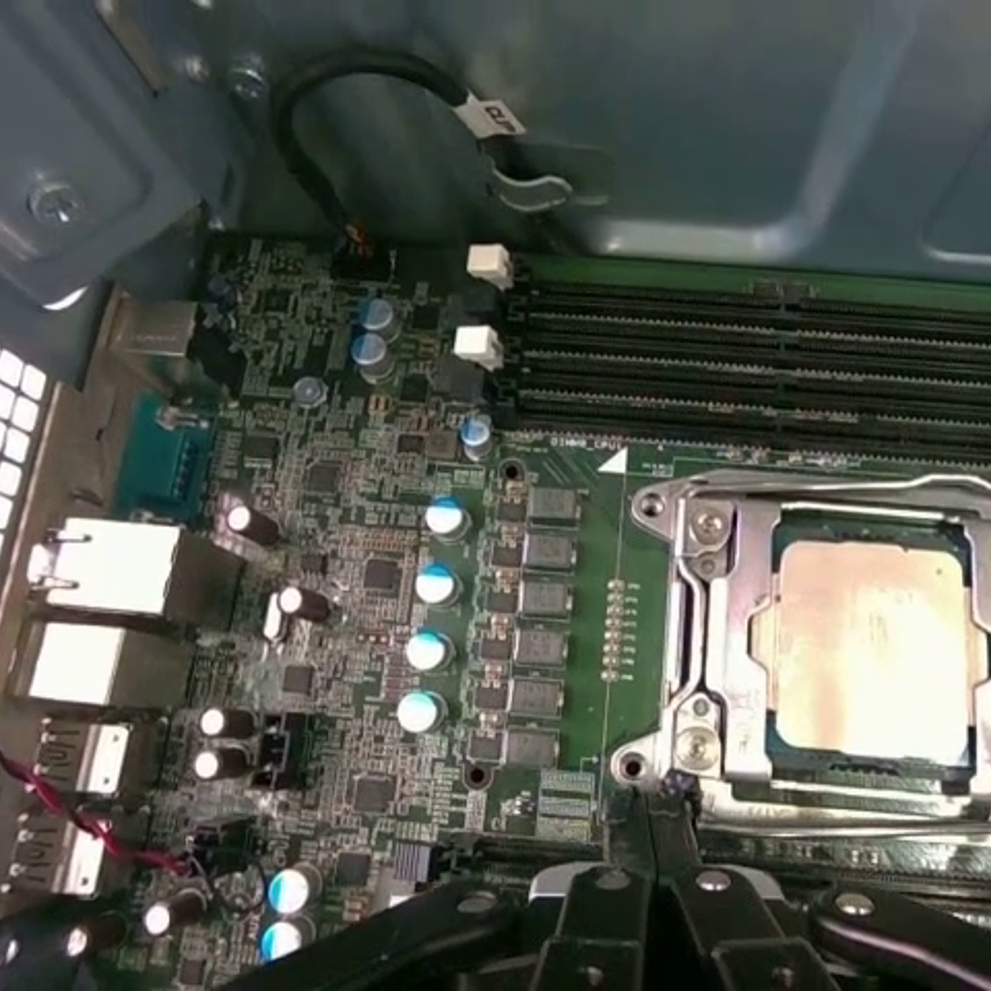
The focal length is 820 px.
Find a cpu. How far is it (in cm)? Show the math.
Pixel: (866, 647)
Edges: (750, 636), (971, 660)
Size in the image = √((971 − 750)² + (660 − 636)²) = 222 px
Physical size ≈ 4.6 cm
Depth = focal length × physical size ÷ size in the image = 820 × 4.6 ÷ 222 = 17.0 cm
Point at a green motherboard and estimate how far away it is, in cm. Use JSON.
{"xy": [352, 581], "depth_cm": 18.2}
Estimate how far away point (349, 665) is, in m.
0.18
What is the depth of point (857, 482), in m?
0.18
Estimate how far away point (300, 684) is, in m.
0.18
